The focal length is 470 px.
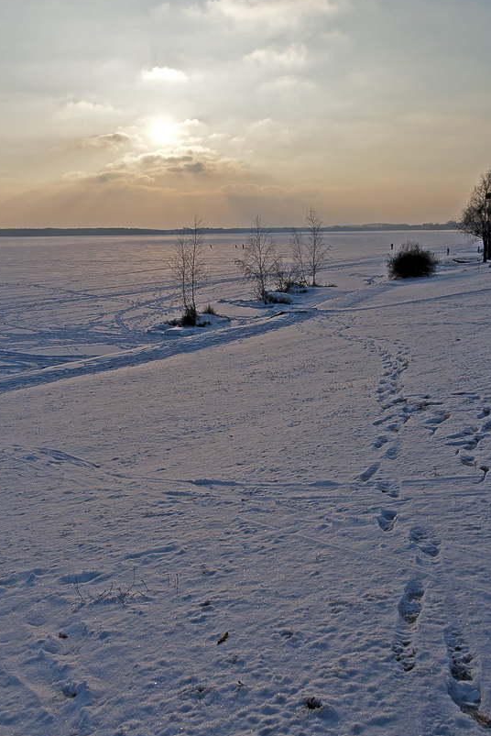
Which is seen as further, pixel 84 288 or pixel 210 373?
pixel 84 288

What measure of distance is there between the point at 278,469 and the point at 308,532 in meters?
1.71

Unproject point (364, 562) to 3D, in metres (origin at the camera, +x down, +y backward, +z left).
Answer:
(1.89, -4.53, -1.16)

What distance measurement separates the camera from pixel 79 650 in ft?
12.7

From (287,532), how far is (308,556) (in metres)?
0.55

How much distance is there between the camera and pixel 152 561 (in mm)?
4996

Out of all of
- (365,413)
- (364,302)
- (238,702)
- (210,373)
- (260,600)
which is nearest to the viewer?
(238,702)

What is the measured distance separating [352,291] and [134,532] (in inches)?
1132

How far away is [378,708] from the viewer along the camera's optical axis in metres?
3.06

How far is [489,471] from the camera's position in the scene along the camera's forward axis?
19.1 feet

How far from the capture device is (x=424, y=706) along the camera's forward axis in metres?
3.04

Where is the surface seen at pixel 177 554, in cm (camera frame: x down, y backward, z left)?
(203, -507, 74)

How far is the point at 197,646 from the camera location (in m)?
3.75

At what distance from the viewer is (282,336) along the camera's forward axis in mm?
18753

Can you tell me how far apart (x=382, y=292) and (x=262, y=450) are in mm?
23160

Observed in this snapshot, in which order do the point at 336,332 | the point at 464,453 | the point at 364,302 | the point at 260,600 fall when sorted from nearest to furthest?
the point at 260,600
the point at 464,453
the point at 336,332
the point at 364,302

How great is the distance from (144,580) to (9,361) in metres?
15.4

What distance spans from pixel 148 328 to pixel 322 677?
21.6m

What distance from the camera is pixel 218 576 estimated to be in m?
4.59

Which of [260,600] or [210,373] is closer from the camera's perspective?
[260,600]

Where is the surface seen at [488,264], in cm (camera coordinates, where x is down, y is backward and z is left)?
(-805, -3625, -1890)

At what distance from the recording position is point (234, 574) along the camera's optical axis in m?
4.61

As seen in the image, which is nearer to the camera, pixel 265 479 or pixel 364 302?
pixel 265 479
